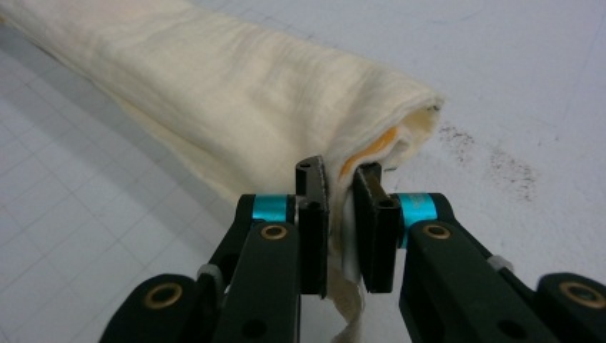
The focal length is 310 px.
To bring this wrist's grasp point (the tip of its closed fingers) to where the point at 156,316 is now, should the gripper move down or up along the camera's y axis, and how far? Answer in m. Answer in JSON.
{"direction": "down", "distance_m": 0.017}

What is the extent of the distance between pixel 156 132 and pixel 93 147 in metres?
0.03

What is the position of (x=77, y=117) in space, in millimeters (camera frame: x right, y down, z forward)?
(-128, -30, 175)

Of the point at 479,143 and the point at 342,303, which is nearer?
the point at 342,303

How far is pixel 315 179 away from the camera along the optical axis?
0.284ft

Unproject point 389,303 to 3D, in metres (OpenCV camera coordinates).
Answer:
(0.032, 0.049, 0.114)

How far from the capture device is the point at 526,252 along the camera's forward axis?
0.13 meters

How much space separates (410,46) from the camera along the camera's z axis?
201mm

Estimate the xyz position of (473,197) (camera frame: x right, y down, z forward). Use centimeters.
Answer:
(7.7, 1.2, 14.0)

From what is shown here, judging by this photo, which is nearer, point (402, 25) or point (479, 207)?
point (479, 207)

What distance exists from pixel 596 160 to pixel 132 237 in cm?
21.9

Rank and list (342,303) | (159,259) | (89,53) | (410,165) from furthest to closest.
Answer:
1. (89,53)
2. (410,165)
3. (159,259)
4. (342,303)

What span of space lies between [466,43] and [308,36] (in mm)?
104

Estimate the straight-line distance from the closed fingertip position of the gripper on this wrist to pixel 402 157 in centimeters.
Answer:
5.4

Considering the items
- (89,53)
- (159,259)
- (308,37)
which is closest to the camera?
(159,259)

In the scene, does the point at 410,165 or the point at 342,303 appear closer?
the point at 342,303

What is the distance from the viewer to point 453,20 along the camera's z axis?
215mm

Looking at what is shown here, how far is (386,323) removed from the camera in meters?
0.11

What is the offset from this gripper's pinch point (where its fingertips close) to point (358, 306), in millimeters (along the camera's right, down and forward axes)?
(9, 36, -15)

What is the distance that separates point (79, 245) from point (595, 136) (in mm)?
251

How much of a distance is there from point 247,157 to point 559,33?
0.23 meters

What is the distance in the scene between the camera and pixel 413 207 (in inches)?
3.13

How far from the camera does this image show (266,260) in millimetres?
60

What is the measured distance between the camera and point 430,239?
0.219ft

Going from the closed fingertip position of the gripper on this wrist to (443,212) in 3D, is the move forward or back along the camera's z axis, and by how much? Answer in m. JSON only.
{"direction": "back", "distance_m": 0.034}

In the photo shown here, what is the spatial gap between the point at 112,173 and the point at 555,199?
209 mm

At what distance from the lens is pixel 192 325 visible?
50 millimetres
